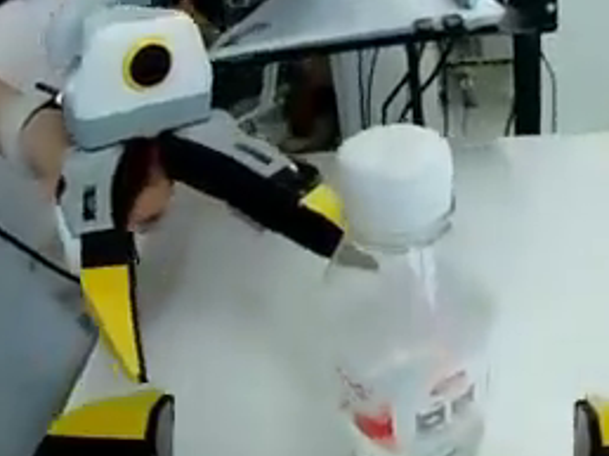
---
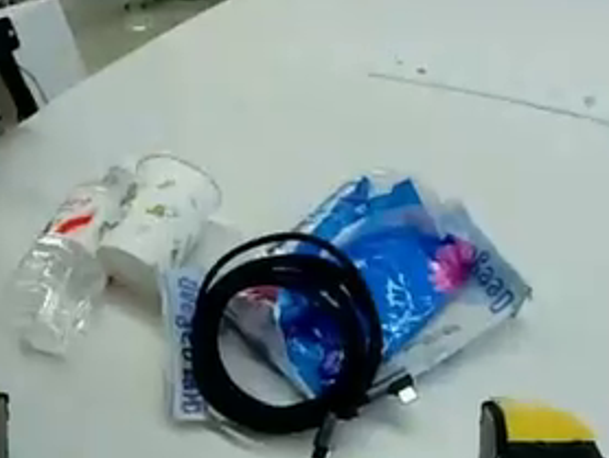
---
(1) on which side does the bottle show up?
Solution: left
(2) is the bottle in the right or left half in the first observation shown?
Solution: right
